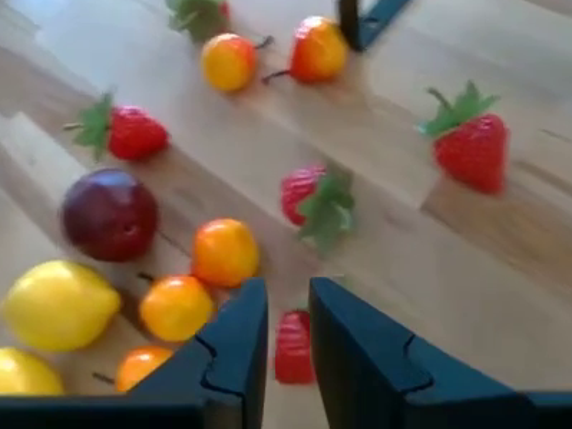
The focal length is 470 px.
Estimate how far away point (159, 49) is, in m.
0.304
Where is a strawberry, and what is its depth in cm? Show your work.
Pixel: (293, 349)
Edge pixels: (288, 311), (295, 384)
Span in pixels = √((295 - 288)² + (384 - 311)²) = 73 px
Physical span ≈ 2.9 cm
Depth = focal length × physical span / span in pixels = 470 × 2.9 / 73 = 18.7 cm
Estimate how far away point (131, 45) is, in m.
0.311
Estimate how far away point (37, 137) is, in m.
0.301
